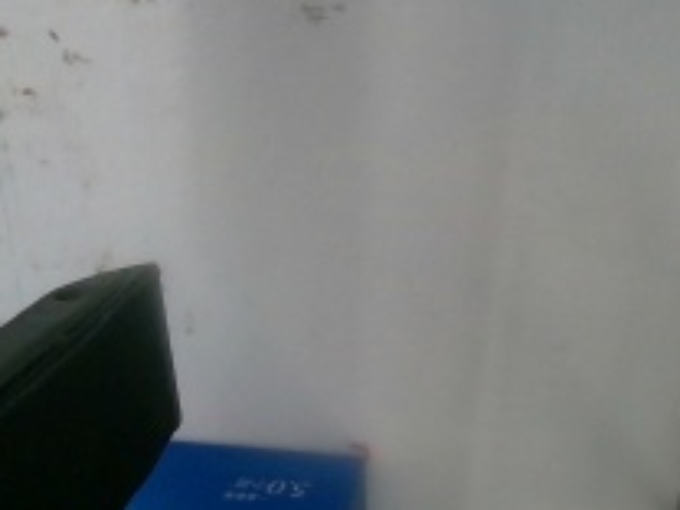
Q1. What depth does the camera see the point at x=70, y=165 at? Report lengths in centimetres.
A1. 31.0

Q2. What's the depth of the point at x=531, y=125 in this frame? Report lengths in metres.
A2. 0.264

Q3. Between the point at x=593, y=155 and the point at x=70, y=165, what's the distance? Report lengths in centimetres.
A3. 21.1

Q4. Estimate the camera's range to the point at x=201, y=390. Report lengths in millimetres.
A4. 331

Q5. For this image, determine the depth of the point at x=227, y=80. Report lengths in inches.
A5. 11.2

